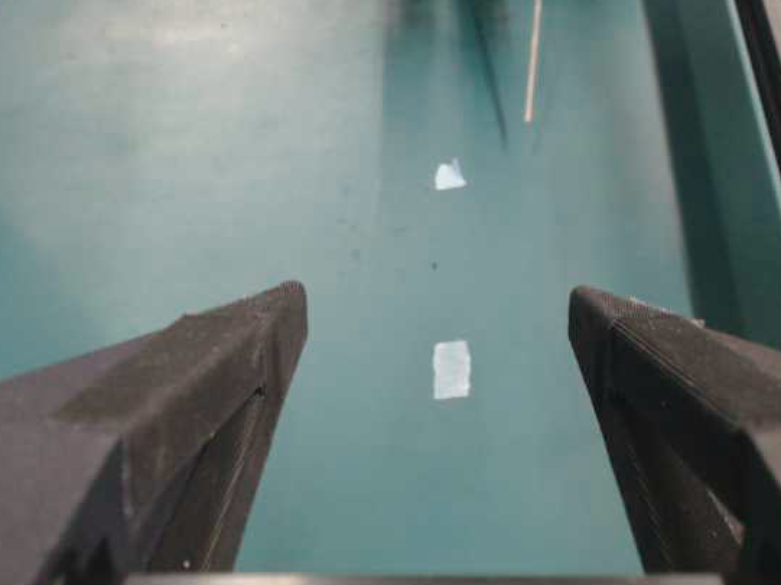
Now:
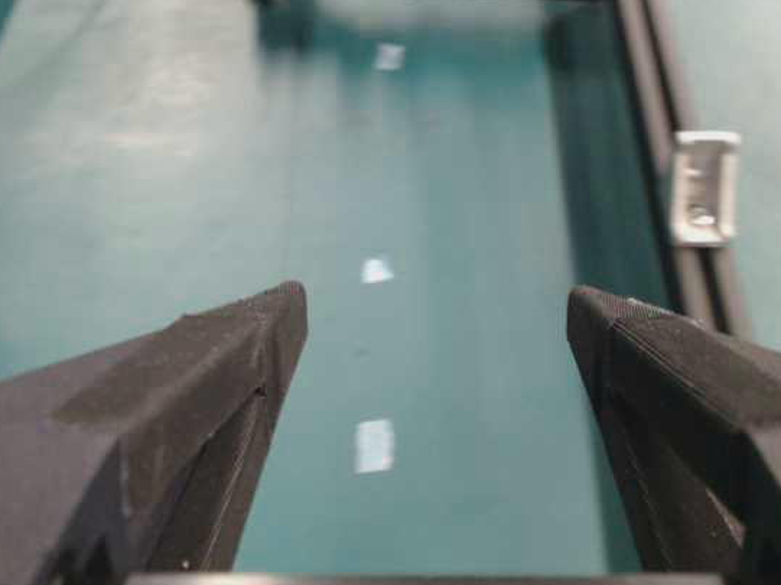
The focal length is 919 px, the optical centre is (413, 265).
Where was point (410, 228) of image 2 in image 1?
[486, 131]
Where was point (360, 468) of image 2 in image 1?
[438, 394]
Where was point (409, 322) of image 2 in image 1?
[487, 234]
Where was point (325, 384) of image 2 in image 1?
[393, 302]
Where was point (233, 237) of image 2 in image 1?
[286, 140]
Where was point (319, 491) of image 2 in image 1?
[389, 421]
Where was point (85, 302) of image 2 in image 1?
[121, 209]
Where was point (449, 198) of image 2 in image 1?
[529, 98]
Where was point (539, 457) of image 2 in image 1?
hidden
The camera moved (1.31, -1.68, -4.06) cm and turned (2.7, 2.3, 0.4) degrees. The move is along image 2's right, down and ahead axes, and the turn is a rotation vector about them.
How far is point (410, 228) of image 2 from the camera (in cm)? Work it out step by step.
Match in image 1: (486, 131)
Lens distortion: small
Corrected for the turn = (486, 131) rotated by (-2.7, -2.3, -0.4) degrees = (448, 175)
Shift in y = 175 - 228 = -53 px
Pixels from centre = 175 - 265 = -90 px
Depth = (focal length · move down - pixels from centre · move ahead) / shift = (919 · (-1.68) - (-90) · (-4.06)) / (-53) = (-1543.92 - 365.4) / (-53) = -1909.32 / (-53) = 36.0 cm
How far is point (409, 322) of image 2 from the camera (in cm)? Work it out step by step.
Match in image 1: (487, 234)
Lens distortion: small
Corrected for the turn = (487, 234) rotated by (-2.7, -2.3, -0.4) degrees = (450, 277)
Shift in y = 277 - 322 = -45 px
Pixels from centre = 277 - 265 = 12 px
Depth = (focal length · move down - pixels from centre · move ahead) / shift = (919 · (-1.68) - 12 · (-4.06)) / (-45) = (-1543.92 - (-48.72)) / (-45) = -1495.2 / (-45) = 33.2 cm
